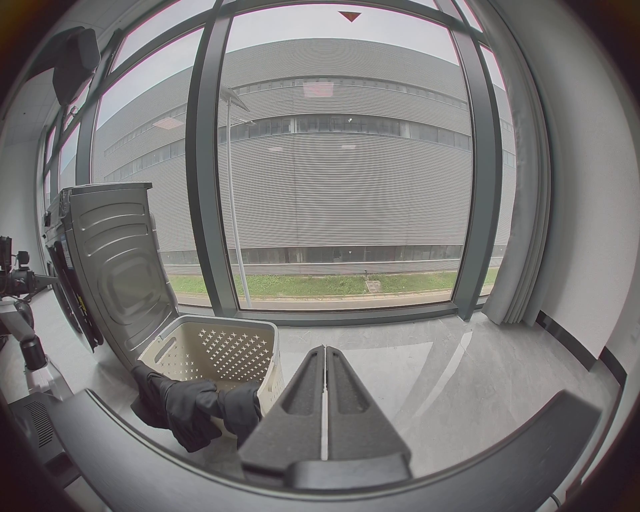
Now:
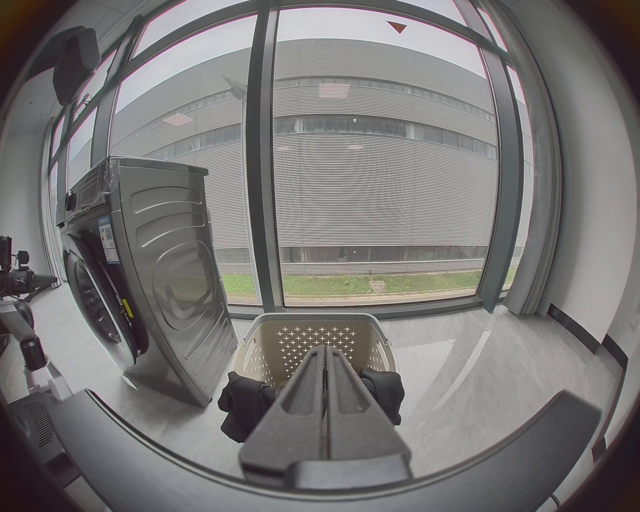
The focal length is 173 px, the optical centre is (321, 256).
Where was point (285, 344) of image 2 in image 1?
[208, 346]
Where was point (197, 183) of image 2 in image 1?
[141, 197]
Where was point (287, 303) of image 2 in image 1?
[243, 306]
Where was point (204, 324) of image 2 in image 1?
[151, 321]
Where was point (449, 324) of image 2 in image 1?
[412, 335]
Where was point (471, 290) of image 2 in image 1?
[449, 295]
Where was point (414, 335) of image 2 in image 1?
[366, 346]
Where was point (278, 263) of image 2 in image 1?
[228, 267]
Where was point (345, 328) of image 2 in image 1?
[254, 336]
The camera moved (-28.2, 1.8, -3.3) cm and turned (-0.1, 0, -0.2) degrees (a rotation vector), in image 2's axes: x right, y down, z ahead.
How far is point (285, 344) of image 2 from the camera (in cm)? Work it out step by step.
Same point in image 1: (208, 346)
Lens distortion: too large to triangulate
Estimated depth ≈ 54.5 cm
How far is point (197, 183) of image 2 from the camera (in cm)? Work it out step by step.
Same point in image 1: (141, 197)
Lens distortion: too large to triangulate
Estimated depth ≈ 50.3 cm
